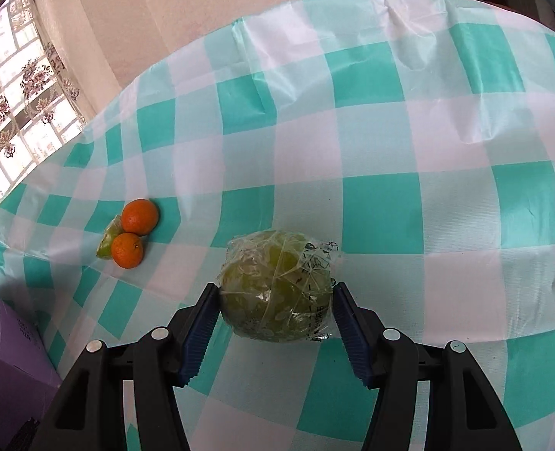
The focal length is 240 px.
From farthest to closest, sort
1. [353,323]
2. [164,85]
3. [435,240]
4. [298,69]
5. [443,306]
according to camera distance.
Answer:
[164,85] → [298,69] → [435,240] → [443,306] → [353,323]

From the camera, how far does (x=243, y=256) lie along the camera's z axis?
10.8cm

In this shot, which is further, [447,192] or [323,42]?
[323,42]

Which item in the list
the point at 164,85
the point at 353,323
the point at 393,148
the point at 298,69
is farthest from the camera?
the point at 164,85

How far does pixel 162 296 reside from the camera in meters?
0.185

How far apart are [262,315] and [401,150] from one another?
0.142 m

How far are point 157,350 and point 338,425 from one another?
95mm

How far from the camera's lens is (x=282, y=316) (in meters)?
0.093

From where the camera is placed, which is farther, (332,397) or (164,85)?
(164,85)

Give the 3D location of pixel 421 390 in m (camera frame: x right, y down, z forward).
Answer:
(0.074, 0.084, 0.082)

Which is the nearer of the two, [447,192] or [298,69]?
[447,192]

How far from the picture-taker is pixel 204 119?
0.218 metres

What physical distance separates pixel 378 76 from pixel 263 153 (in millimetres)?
120

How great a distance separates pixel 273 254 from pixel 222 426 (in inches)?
4.28

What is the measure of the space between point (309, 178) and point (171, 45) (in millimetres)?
845

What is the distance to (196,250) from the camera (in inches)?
8.25

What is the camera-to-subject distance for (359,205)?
15.9 centimetres

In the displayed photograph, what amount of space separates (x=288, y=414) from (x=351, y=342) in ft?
0.201

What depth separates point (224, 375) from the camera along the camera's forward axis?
0.122 meters

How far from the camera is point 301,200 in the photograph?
182 mm

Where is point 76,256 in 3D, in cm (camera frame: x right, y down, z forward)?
(-28.7, 4.4, 24.5)

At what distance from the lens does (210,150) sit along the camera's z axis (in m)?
0.223

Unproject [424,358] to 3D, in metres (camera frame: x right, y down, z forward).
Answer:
(0.051, 0.046, 0.061)
